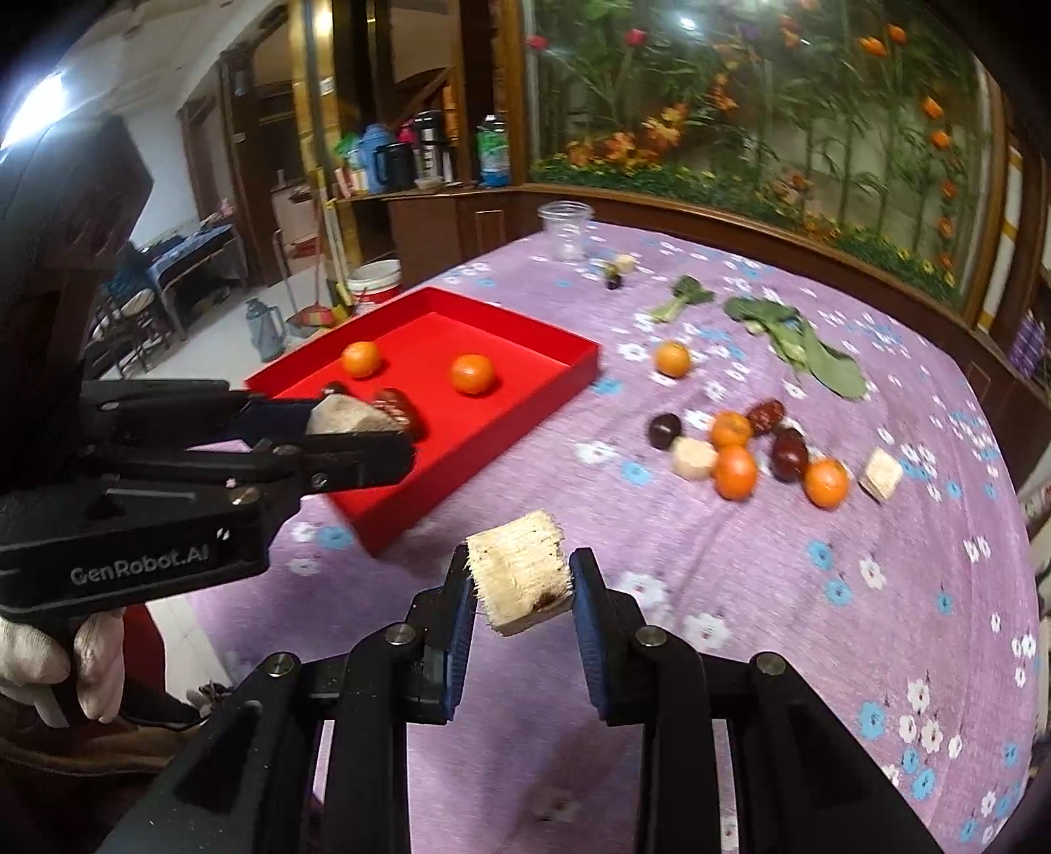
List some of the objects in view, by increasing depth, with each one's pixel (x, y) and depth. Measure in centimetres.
- dark red date: [789, 457]; 23.7 cm
- black round fruit: [663, 429]; 26.8 cm
- dark red date: [764, 416]; 27.2 cm
- red tray: [540, 366]; 35.4 cm
- green leafy vegetable: [793, 339]; 37.2 cm
- green leafy vegetable: [687, 290]; 46.1 cm
- clear plastic cup: [565, 222]; 51.8 cm
- clear plastic bottle: [492, 141]; 121.8 cm
- blue jug: [375, 136]; 131.3 cm
- white bucket: [377, 282]; 177.7 cm
- gray watering can: [267, 325]; 180.2 cm

